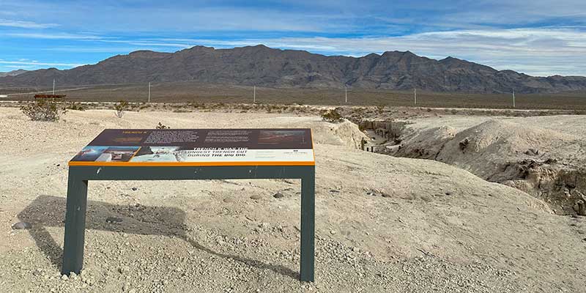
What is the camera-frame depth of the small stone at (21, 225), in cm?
529.7
